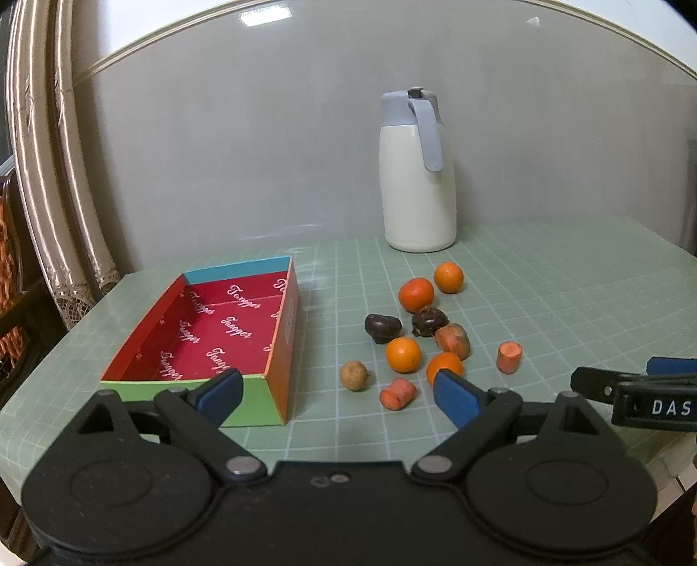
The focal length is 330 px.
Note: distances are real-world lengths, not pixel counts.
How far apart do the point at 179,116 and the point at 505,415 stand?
0.71m

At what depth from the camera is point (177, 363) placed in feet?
1.07

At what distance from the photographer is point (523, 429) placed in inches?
3.21

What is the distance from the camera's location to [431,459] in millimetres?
61

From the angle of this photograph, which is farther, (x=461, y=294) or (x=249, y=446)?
(x=461, y=294)

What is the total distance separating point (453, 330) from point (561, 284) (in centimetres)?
22.2

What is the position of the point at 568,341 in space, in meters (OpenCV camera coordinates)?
(0.231, 0.049, 0.271)

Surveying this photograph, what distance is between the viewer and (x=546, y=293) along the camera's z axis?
0.36m

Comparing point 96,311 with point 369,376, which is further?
point 96,311

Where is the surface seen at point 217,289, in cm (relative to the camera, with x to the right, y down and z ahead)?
(-17.3, -0.5, 43.0)

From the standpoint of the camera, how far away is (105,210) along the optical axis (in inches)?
23.88

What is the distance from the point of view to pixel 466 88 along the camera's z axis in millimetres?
509

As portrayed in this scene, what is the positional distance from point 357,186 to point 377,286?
0.27 meters

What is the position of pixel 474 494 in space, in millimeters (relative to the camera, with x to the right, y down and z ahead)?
(25, 37, 48)

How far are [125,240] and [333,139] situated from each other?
21.20 inches

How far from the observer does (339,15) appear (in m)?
0.45

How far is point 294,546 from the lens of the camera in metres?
0.04

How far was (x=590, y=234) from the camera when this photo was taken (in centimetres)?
50.6

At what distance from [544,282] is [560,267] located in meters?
0.07

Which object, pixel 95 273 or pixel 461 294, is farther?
pixel 95 273

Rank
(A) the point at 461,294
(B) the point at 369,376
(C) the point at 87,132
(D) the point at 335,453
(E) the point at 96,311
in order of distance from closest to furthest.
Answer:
1. (D) the point at 335,453
2. (B) the point at 369,376
3. (A) the point at 461,294
4. (E) the point at 96,311
5. (C) the point at 87,132

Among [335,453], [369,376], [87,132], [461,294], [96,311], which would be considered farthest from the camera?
[87,132]

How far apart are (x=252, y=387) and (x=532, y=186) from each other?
675 mm
